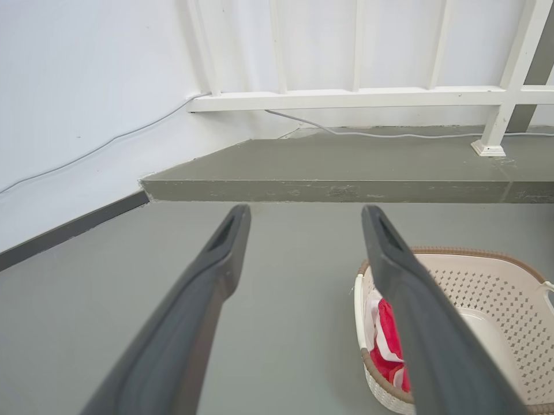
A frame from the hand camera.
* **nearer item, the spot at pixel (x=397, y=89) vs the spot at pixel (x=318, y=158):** the spot at pixel (x=397, y=89)
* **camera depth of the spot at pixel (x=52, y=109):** 644 mm
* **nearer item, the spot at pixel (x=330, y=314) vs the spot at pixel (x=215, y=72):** the spot at pixel (x=330, y=314)
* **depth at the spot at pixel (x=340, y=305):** 553 mm
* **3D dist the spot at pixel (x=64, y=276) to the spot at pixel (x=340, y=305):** 652 mm
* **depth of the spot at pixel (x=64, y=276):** 698 mm
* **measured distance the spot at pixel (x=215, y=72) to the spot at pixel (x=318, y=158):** 371 mm
